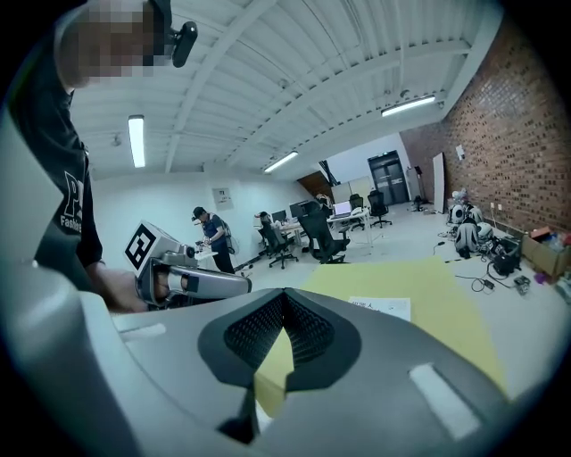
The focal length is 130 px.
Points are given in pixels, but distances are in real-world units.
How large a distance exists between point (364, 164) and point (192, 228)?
19.912ft

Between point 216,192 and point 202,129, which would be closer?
point 202,129

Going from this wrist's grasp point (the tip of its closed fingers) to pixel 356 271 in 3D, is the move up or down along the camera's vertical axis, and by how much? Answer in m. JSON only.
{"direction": "down", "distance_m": 0.165}

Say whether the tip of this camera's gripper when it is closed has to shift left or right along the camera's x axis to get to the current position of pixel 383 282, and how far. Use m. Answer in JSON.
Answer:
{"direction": "right", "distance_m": 0.361}

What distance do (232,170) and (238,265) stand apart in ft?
8.687

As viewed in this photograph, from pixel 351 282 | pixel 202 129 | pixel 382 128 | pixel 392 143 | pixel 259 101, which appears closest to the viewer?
pixel 351 282

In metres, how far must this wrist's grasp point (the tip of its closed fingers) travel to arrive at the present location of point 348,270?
0.594

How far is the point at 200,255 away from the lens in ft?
6.902

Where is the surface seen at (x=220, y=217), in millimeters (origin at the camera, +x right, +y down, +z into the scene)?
(-1616, -162, 3166)

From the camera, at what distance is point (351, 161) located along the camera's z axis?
15.995 ft

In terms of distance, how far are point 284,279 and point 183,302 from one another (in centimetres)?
224.8

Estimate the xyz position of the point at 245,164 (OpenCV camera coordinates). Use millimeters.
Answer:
(-1268, -1866, 3983)

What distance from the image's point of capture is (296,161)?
4244 mm

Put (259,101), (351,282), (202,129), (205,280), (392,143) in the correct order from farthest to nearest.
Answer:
(392,143)
(202,129)
(259,101)
(351,282)
(205,280)

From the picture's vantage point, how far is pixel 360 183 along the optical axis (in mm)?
4882

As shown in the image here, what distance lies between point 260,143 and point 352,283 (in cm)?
351.7

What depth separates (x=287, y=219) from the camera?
3817 mm

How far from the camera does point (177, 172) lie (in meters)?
2.621

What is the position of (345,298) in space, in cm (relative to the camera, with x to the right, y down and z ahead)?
(20.2, 25.3, 40.3)

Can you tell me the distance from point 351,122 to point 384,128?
93.0 centimetres

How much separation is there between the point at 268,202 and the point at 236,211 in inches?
49.44

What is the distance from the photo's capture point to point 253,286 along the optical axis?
2.209 metres

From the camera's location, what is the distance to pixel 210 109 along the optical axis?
1.540m

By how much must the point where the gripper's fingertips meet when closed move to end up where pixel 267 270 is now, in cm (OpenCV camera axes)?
(-40.7, 96.1, 276.7)

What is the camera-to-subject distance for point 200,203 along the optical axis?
2.952 m
